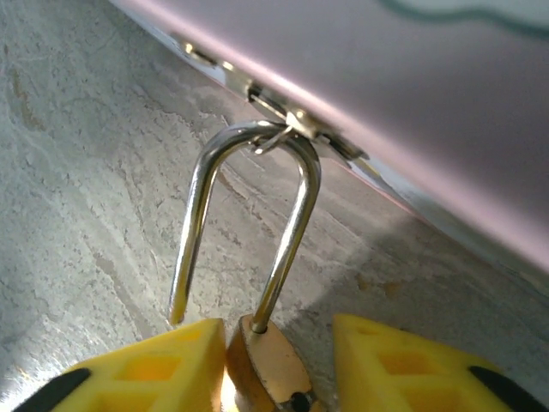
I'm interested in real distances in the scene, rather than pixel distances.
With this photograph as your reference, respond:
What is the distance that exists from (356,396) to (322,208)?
0.049 m

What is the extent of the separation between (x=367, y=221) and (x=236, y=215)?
41mm

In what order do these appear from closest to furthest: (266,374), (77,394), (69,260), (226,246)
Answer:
(77,394)
(266,374)
(226,246)
(69,260)

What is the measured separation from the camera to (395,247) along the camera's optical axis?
9.2 centimetres

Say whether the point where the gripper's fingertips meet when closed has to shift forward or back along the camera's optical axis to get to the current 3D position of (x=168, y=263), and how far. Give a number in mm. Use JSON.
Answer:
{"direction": "forward", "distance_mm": 21}

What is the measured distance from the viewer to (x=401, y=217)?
0.301 ft

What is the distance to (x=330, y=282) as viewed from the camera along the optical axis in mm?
97

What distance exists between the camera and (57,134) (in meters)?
0.134

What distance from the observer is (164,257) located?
0.115 meters

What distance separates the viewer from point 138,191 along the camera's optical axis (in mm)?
120

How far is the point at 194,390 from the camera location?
6.5cm

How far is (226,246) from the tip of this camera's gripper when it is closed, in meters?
0.032

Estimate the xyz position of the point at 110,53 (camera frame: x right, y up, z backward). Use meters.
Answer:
(-0.064, 0.059, -0.128)

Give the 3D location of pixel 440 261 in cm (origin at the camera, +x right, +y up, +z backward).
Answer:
(4.4, -1.5, -8.8)

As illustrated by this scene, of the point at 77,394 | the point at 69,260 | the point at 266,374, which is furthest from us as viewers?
the point at 69,260

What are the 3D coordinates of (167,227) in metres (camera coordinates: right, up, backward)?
(-0.037, -0.007, -0.115)

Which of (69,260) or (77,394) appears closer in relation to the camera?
(77,394)

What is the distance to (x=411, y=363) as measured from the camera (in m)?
0.072

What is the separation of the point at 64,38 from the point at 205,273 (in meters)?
0.114

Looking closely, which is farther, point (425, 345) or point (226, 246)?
point (226, 246)

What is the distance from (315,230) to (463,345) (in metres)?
0.049

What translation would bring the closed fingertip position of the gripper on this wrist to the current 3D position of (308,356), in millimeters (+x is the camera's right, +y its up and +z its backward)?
(9, -9, -4)

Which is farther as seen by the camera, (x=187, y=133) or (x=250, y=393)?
(x=187, y=133)

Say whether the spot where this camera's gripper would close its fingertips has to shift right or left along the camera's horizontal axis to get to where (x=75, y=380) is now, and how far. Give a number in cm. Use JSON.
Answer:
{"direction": "left", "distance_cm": 3.8}

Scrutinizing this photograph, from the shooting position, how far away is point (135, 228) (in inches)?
4.71
